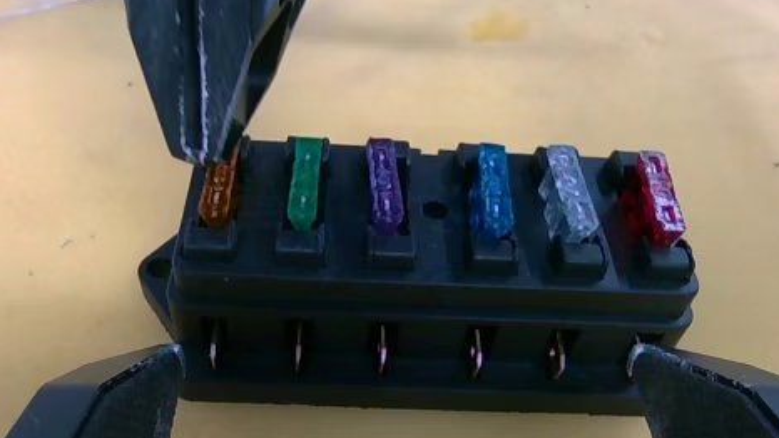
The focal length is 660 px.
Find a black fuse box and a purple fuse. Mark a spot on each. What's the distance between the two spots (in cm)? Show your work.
Black fuse box: at (331, 315), depth ≈ 11.8 cm
Purple fuse: at (386, 194), depth ≈ 11.7 cm
Gap in the image plane ≈ 2.3 cm
Depth gap = 11.8 − 11.7 = 0.1 cm
Straight-line distance = √(gap in the image plane² + depth gap²) = √(2.3² + 0.1²) = 2.3 cm
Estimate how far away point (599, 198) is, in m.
0.128
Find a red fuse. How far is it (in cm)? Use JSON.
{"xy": [651, 206], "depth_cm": 11.7}
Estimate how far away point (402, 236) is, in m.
0.116
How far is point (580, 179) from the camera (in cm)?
12.1
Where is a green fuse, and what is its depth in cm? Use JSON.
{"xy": [301, 211], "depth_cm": 11.4}
